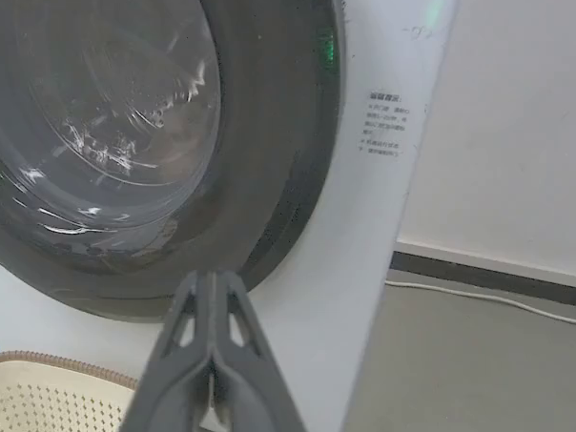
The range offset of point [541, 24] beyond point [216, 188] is 0.42 m.
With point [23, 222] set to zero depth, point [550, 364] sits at 0.38 m.
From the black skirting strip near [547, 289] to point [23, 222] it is 0.95 m.
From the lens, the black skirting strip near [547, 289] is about 0.99 m away.
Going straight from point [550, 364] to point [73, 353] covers 0.78 m.
